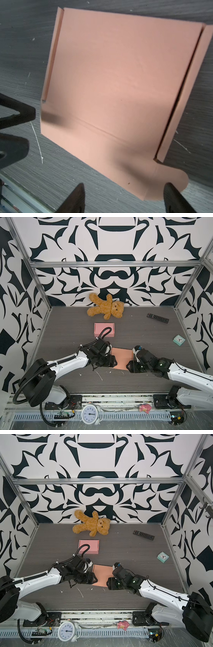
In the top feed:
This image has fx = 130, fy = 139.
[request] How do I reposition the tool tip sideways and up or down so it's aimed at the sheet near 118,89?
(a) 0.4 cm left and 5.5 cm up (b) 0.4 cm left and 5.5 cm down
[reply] a
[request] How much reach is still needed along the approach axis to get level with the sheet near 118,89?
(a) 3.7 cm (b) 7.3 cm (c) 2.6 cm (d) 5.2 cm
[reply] d
